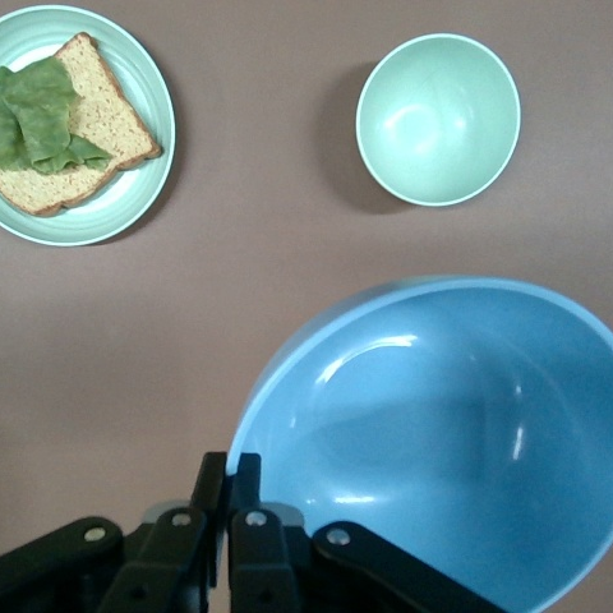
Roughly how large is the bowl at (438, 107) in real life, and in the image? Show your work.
Physical size ≈ 13.9 cm
Edges: (438, 33), (438, 206)
Size in the image = 206 − 33 = 173 px
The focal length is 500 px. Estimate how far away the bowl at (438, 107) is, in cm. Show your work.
Depth = focal length × physical size ÷ size in the image = 500 × 13.9 ÷ 173 = 40.2 cm
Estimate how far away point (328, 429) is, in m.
0.20
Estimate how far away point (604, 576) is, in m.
0.53
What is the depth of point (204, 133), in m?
0.45
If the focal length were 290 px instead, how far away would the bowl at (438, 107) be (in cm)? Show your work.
Depth = focal length × physical size ÷ size in the image = 290 × 13.9 ÷ 173 = 23.3 cm
